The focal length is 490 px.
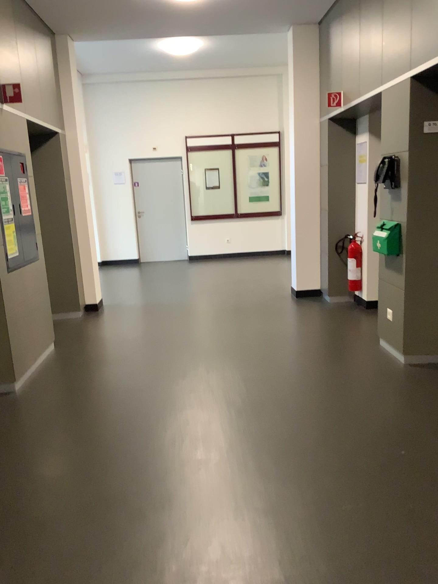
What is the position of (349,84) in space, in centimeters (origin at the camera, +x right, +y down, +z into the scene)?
(117, -187, 441)

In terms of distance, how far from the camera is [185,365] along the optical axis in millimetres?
3980

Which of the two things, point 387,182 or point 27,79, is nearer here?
point 387,182

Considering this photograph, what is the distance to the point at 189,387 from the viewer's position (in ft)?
11.5

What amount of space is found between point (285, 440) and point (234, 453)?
0.31m

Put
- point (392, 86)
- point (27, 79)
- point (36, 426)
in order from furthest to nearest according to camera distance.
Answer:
point (27, 79) > point (392, 86) > point (36, 426)

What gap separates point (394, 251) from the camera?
3.66 m

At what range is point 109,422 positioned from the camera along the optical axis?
305 centimetres

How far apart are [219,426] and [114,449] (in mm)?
627

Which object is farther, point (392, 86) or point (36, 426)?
point (392, 86)

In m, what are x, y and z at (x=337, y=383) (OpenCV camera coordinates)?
(0.84, 0.67, 3.48)

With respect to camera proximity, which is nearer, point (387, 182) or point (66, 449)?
point (66, 449)

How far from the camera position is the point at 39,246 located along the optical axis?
418cm

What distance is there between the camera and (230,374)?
3748 mm

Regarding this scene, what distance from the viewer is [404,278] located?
3568 millimetres

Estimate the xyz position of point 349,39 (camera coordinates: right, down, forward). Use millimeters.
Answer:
(1169, -2277, 4395)

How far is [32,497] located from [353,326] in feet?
11.3

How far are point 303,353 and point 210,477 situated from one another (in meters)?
1.91

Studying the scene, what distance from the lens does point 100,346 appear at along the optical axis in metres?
4.55

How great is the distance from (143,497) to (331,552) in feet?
2.92

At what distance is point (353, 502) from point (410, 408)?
1043mm

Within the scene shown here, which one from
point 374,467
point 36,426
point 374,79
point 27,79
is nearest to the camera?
point 374,467

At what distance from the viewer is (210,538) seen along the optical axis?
6.62ft
